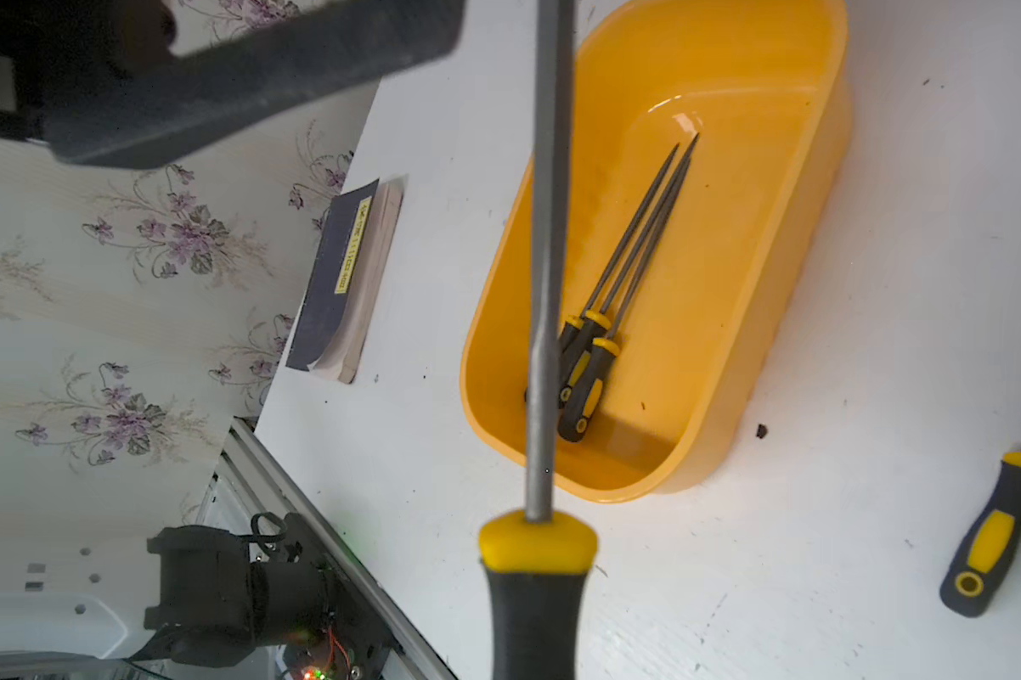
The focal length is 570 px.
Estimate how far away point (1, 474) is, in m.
0.573
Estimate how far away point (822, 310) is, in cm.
27.6
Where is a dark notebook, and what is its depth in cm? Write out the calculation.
Location: (346, 215)
Opposite edges: (305, 370), (355, 190)
Apparent span = sqrt((355 - 305)^2 + (370 - 190)^2) = 187 px
Physical span ≈ 17.6 cm
Depth = focal length * physical span / apparent span = 570 * 17.6 / 187 = 53.6 cm
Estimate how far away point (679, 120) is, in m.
0.349
